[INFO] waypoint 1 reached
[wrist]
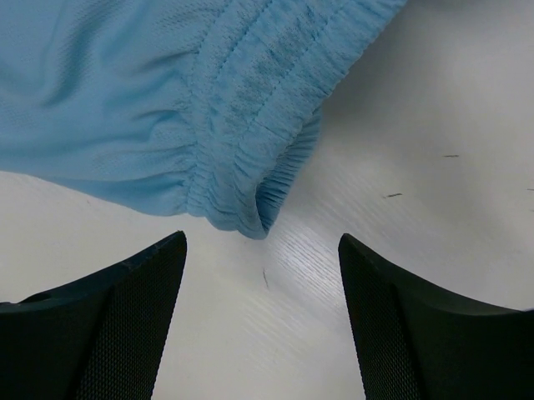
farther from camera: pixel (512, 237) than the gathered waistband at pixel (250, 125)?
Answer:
yes
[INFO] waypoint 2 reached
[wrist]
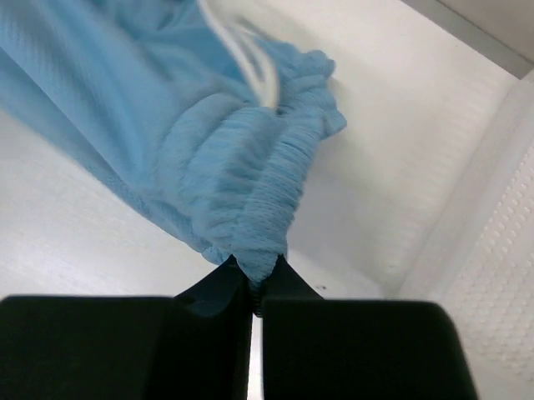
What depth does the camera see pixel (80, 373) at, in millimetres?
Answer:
30 mm
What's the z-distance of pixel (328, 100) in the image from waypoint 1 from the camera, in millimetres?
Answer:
170 mm
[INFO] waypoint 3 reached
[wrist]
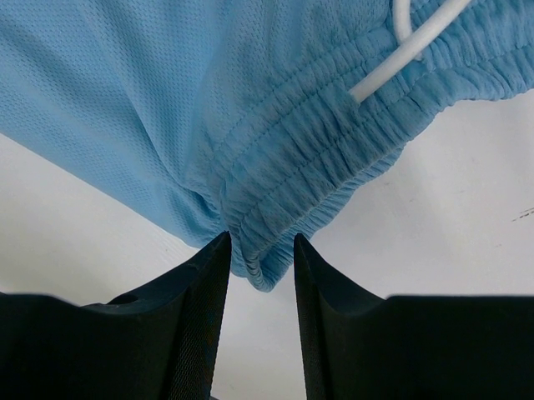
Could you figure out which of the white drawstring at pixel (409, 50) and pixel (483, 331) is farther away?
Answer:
the white drawstring at pixel (409, 50)
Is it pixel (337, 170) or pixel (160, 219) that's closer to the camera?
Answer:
pixel (337, 170)
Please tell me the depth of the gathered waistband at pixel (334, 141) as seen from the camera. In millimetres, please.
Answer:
133 mm
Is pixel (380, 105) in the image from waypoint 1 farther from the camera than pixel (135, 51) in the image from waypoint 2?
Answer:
no
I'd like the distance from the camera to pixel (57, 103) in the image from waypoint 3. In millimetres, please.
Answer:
142 mm
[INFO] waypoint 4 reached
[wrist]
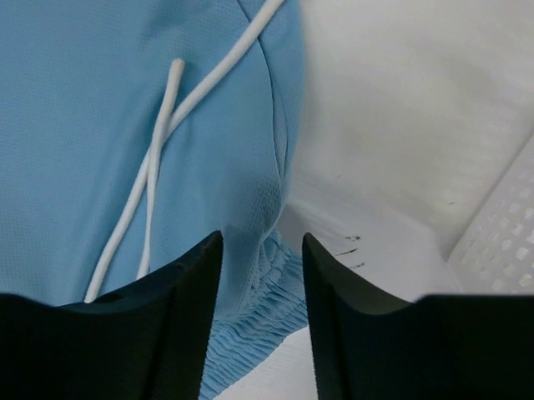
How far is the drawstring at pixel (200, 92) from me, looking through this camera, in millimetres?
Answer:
168 mm
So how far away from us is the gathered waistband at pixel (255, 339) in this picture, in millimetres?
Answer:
198 mm
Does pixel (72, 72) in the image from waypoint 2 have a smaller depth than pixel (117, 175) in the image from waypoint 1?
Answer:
no
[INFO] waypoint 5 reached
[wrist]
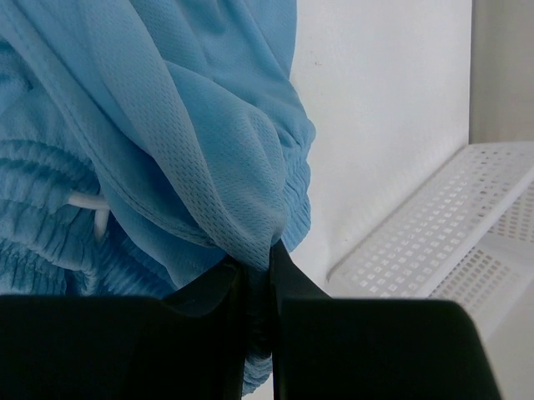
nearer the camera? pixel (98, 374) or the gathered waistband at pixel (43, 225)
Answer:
pixel (98, 374)
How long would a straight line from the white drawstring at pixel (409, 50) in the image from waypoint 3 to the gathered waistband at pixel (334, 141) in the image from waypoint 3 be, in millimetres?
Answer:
43 mm
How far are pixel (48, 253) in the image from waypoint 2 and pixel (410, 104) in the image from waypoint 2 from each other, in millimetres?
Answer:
373 mm
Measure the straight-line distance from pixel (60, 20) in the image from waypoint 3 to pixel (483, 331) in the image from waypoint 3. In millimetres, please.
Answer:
166 mm
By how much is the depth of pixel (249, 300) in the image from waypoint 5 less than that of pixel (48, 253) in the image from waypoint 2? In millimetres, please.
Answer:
196 mm
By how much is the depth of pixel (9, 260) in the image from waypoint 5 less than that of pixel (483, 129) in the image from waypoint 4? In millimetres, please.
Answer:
67 mm
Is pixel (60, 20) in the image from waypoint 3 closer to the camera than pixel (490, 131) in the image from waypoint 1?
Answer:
yes
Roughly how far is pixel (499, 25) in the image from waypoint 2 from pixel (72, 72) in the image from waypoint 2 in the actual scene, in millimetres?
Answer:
393 mm
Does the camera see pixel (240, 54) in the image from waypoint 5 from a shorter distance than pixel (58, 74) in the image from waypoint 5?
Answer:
no
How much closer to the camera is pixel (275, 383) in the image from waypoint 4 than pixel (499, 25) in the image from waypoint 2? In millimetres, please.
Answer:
71 mm
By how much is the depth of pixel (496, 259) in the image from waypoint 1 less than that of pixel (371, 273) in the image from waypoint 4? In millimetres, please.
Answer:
41 mm
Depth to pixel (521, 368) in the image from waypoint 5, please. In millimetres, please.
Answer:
440 mm
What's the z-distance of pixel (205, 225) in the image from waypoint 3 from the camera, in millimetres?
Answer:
185 mm
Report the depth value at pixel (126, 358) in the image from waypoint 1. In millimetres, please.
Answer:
90 mm
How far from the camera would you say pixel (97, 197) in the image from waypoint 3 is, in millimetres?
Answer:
186 mm
